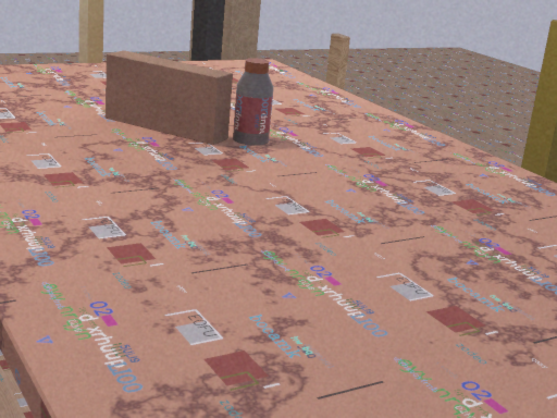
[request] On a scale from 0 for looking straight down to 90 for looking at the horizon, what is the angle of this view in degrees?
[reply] 69°.
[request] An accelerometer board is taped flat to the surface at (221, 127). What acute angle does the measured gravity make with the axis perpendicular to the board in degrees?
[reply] 90°.
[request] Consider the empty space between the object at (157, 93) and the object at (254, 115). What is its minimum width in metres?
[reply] 0.006 metres.
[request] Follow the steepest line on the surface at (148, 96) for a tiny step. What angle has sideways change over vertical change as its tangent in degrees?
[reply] 0°.
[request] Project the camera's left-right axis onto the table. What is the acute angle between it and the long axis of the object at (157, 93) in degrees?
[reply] 28°.
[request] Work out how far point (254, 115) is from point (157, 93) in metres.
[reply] 0.126 metres.
